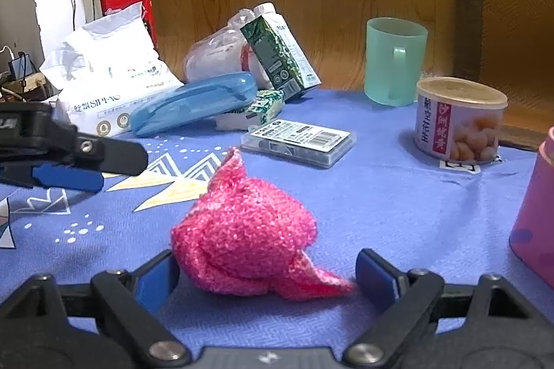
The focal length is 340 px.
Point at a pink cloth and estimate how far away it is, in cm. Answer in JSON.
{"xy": [245, 241], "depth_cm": 13.0}
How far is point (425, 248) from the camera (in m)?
0.163
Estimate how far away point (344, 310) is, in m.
0.138
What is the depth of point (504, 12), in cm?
31.6
